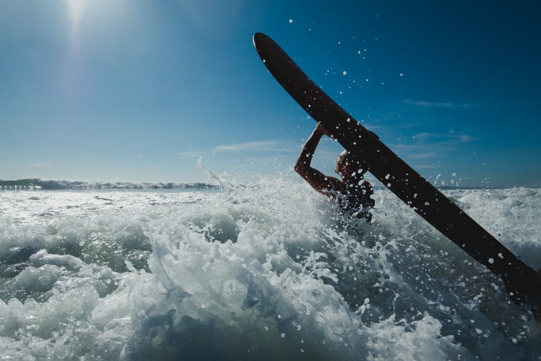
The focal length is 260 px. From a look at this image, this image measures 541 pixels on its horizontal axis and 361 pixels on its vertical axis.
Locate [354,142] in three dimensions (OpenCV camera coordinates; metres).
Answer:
(1.04, -0.47, 3.26)

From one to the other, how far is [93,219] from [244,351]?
4.47 m

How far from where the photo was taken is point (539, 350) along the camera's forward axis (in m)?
2.38

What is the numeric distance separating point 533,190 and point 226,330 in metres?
18.2

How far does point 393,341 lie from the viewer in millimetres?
2070

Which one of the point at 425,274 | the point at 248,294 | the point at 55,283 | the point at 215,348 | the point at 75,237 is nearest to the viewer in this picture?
the point at 215,348

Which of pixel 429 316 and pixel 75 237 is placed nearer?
pixel 429 316

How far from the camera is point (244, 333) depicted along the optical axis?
1.97m

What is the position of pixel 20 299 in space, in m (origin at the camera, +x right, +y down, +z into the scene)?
(-2.39, 1.14, 2.53)

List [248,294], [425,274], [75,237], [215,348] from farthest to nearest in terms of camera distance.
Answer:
[75,237] → [425,274] → [248,294] → [215,348]

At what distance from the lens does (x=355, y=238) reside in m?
4.01

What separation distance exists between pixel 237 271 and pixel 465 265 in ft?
11.5

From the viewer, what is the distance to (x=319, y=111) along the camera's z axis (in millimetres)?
3311

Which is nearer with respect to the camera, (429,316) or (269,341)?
(269,341)

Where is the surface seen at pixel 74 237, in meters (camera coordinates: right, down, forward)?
(-3.08, 0.89, 4.14)

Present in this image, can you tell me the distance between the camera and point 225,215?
5355 mm

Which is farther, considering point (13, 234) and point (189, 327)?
point (13, 234)

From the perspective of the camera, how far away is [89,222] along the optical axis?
4805mm

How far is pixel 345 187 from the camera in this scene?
4254 mm

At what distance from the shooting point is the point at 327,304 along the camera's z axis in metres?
2.26

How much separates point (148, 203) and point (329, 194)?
7.32 meters

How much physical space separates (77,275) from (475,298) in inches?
181

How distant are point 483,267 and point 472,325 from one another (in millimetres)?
1505
